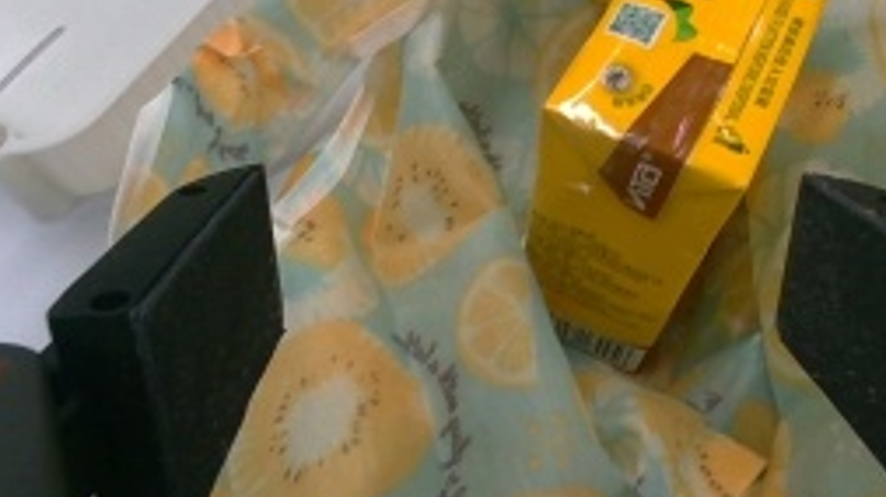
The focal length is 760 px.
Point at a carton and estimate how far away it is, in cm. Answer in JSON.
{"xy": [667, 134], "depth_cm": 13.8}
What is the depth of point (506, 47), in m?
0.253
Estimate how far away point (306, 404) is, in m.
0.158
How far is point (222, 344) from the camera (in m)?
0.091
